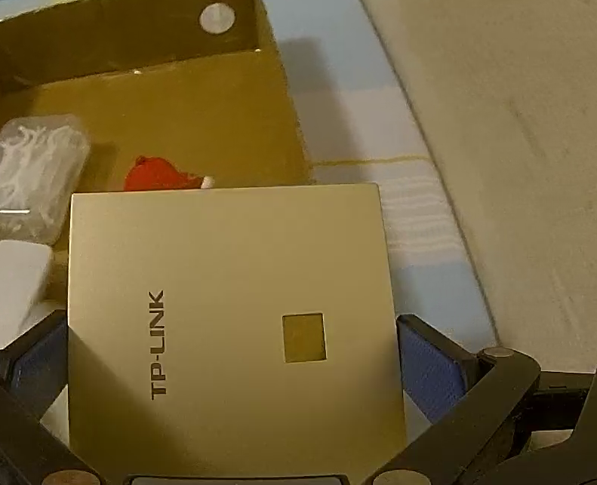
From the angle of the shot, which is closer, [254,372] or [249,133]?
[254,372]

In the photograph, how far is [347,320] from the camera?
135 mm

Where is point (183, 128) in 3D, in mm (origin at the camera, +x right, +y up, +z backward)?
(-73, 73, -354)

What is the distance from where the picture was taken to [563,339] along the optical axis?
0.199 m

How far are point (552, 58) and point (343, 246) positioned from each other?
0.115 m

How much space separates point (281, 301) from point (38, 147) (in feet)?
0.781

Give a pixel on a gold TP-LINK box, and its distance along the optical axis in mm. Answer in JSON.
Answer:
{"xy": [234, 328], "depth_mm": 130}

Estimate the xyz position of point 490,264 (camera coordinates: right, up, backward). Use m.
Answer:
(0.094, -0.012, -0.267)

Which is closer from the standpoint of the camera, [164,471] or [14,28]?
[164,471]

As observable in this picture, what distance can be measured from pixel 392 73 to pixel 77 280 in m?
0.319

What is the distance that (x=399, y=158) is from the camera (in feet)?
1.109

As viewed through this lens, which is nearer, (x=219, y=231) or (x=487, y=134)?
(x=219, y=231)

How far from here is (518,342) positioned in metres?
0.240

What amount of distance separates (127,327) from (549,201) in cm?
16.1

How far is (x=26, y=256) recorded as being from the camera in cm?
26.3

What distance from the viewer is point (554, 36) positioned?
0.179 m

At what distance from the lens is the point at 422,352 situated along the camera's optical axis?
120 millimetres

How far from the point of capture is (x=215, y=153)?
0.339m
